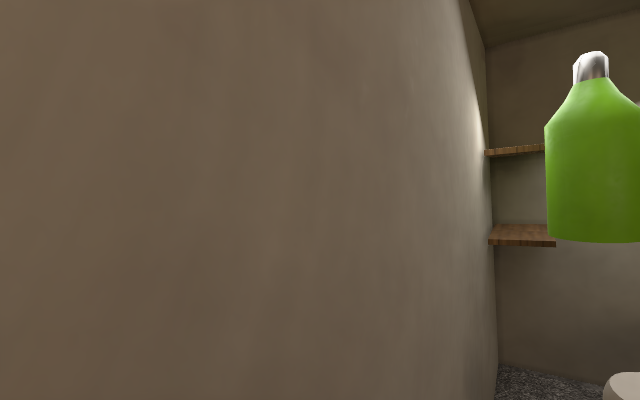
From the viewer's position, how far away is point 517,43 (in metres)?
2.46

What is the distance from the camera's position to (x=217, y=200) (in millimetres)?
287

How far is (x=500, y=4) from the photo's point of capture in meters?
1.90

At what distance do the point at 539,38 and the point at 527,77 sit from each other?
0.28m

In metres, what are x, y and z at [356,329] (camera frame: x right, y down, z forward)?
(0.059, 0.211, 0.510)

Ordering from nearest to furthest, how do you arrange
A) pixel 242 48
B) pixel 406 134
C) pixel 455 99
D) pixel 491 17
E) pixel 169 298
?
pixel 169 298, pixel 242 48, pixel 406 134, pixel 455 99, pixel 491 17

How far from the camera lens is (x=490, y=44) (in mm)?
2513

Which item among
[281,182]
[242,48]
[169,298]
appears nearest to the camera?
[169,298]

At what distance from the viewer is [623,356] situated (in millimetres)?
2297

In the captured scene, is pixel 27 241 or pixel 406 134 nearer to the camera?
pixel 27 241

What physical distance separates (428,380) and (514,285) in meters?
2.23

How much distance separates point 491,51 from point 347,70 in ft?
8.71

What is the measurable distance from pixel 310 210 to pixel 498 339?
305.4cm

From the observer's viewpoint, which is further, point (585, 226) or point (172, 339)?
point (585, 226)

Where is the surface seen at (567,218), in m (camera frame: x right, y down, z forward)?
(1.261, 0.094, 1.597)

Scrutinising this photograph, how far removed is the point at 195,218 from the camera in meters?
0.27

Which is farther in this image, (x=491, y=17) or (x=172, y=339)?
(x=491, y=17)

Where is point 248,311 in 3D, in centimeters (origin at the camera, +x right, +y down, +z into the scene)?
(-7.2, 11.2, 31.4)

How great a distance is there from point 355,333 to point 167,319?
0.34m

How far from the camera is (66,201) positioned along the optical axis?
192mm

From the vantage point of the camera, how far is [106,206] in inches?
8.29

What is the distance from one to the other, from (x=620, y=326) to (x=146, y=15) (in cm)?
328.1

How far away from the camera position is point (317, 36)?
43.8 cm
